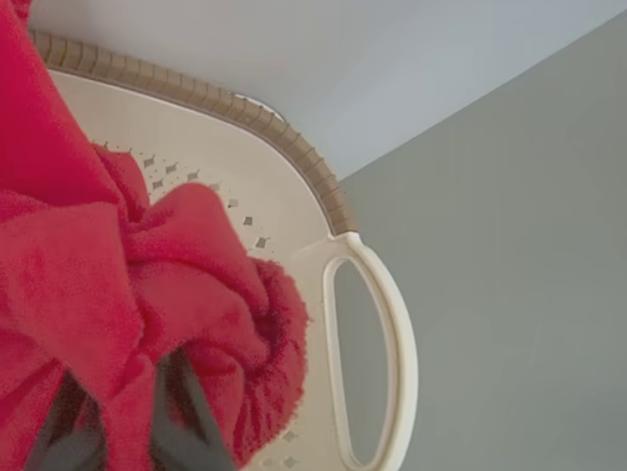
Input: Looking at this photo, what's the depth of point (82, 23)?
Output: Its depth is about 0.242 meters.
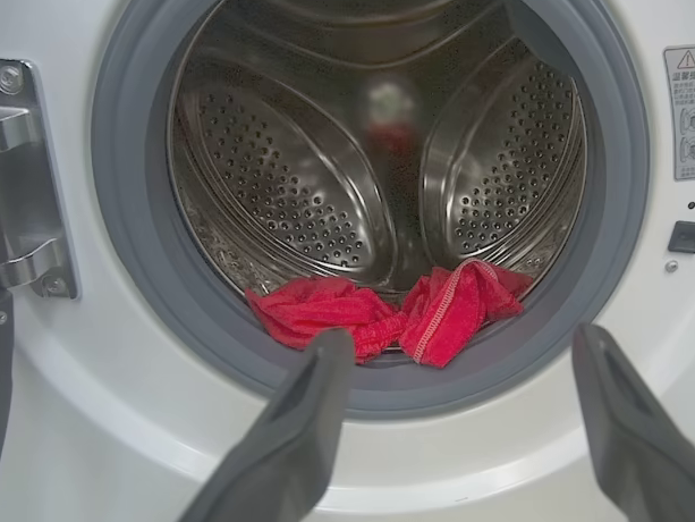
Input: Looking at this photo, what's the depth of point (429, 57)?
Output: Its depth is about 0.636 meters.
